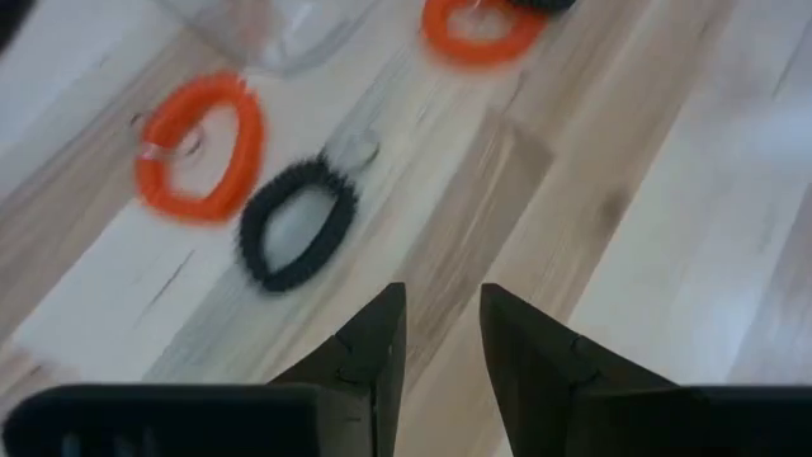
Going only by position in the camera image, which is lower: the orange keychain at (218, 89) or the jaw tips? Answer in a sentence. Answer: The jaw tips are lower in the camera image.
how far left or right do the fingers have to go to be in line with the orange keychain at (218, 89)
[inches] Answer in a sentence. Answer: The lateral move that lines the hand up with the orange keychain at (218, 89) is 3.4 inches left.
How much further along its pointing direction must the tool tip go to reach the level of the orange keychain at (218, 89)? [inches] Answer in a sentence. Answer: The along-axis distance from the fingertips to the orange keychain at (218, 89) works out to 2.9 inches.
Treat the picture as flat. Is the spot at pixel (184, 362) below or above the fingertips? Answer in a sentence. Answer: The spot at pixel (184, 362) appears below the fingertips in the picture.
